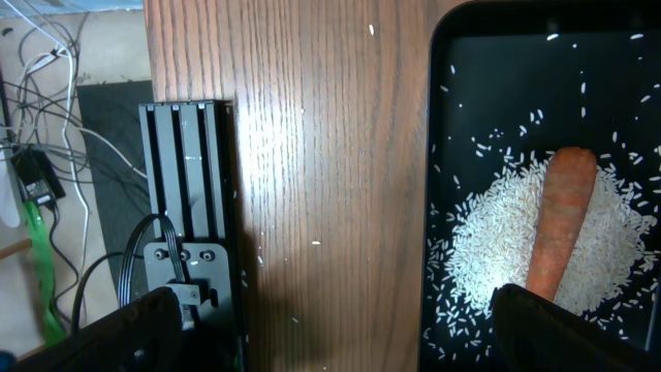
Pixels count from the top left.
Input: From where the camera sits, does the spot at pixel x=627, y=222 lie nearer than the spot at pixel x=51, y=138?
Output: yep
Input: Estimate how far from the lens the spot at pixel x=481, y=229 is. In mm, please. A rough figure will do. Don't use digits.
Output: two hundred forty-nine millimetres
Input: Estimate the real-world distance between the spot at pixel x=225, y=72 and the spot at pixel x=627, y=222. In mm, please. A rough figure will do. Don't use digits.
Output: three hundred eleven millimetres
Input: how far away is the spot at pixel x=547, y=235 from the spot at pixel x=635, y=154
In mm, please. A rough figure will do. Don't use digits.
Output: eighty-two millimetres
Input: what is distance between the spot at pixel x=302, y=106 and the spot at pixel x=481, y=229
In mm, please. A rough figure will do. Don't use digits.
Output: one hundred sixty-two millimetres
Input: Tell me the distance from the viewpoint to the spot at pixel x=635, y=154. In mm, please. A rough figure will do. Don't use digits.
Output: two hundred twenty-six millimetres
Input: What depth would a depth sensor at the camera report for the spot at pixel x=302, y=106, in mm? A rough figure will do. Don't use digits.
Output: two hundred forty-nine millimetres
